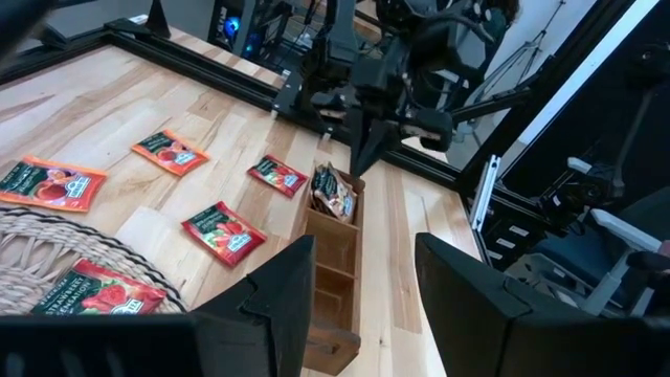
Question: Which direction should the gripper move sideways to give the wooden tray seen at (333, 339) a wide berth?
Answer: right

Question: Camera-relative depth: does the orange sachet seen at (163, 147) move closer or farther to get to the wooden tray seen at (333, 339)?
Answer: closer

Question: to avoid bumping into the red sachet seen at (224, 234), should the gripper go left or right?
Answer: right

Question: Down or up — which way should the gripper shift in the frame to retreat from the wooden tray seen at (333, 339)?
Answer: up

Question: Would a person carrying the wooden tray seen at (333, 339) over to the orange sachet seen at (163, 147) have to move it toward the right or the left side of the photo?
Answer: left

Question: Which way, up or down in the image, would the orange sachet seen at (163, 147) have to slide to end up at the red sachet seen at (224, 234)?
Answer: down

